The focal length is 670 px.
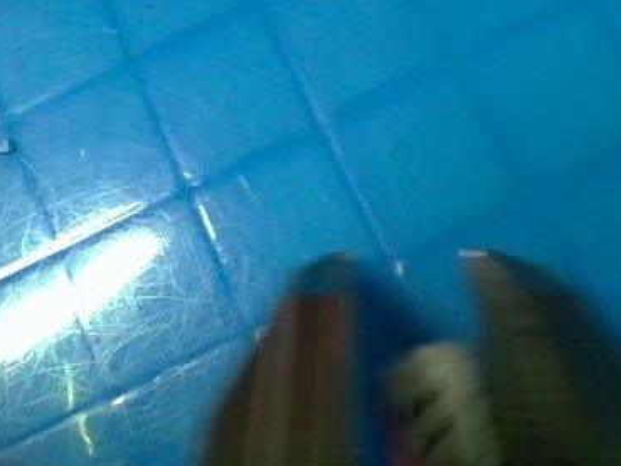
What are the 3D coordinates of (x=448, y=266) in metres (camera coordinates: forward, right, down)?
(0.110, 0.023, 0.006)

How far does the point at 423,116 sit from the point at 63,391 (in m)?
0.077

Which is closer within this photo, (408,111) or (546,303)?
(546,303)

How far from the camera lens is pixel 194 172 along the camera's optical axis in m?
0.117

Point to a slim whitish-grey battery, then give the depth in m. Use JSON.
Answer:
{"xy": [443, 448], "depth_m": 0.087}

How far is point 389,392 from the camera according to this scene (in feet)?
0.315

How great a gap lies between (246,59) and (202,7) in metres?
0.014

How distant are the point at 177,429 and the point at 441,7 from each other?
8.6 cm

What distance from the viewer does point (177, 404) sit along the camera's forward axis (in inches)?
4.34

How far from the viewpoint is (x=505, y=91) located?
114mm

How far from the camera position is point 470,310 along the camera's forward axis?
0.108 metres

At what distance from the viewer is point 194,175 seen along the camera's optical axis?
4.61 inches

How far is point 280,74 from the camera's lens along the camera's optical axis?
0.119 m

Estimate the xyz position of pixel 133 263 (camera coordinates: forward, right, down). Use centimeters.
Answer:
(11.5, -3.1, 0.5)

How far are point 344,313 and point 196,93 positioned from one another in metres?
0.057

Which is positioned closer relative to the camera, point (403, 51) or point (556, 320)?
point (556, 320)

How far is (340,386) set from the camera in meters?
0.073
